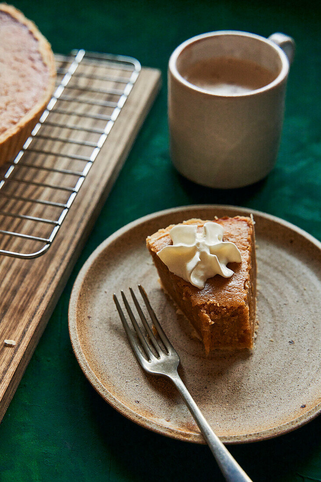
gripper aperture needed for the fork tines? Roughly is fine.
approximately 2 cm
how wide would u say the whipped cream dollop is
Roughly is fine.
approximately 5 cm
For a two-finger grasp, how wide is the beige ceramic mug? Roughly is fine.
approximately 8 cm
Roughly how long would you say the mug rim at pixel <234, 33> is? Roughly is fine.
approximately 8 cm
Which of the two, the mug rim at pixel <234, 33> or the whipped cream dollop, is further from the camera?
the mug rim
